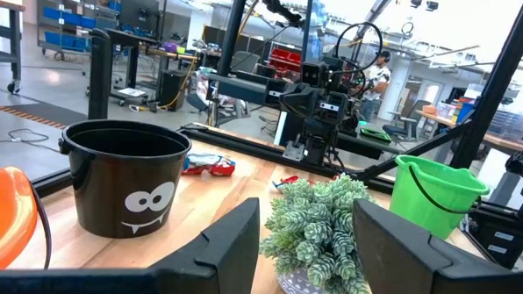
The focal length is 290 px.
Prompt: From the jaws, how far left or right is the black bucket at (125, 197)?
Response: Left by 0.190 meters.

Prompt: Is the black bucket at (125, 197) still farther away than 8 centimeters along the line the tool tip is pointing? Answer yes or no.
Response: Yes.

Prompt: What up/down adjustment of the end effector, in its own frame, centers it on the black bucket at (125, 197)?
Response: Down by 0.096 meters.

